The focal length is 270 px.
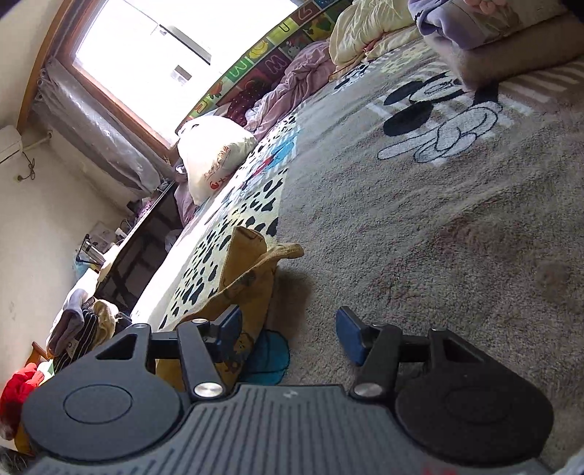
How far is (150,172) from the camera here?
1.733 m

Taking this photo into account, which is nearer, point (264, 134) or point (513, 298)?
point (513, 298)

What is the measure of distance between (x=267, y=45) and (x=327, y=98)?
895mm

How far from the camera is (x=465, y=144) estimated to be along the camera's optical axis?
0.561 feet

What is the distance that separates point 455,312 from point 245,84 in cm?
167.2

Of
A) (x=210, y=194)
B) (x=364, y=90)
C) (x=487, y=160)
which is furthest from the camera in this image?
(x=210, y=194)

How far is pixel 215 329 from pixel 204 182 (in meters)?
1.086

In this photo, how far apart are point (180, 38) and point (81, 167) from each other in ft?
4.606

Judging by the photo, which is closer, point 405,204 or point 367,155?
point 405,204

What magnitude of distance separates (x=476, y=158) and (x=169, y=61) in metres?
1.964

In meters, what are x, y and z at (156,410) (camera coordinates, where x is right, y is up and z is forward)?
(-0.029, -0.035, 0.046)

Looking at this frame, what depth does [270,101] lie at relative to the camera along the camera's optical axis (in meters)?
1.108

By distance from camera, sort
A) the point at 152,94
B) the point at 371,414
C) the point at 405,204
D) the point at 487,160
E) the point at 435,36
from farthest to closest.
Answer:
1. the point at 152,94
2. the point at 435,36
3. the point at 405,204
4. the point at 487,160
5. the point at 371,414

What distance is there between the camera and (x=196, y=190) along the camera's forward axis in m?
1.130

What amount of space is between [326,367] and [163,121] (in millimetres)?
2027

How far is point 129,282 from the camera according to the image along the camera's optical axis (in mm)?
1875

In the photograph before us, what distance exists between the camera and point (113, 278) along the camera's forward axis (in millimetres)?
1287

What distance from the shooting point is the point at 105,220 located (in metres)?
1.918

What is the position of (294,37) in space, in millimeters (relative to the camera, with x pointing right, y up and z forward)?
(33, 1182, 1201)

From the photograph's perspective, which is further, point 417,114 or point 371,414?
point 417,114

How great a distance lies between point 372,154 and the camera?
0.272 meters

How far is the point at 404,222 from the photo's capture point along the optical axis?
17.4 centimetres

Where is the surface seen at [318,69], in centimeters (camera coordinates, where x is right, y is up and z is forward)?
(12.9, 76.8, 99.9)
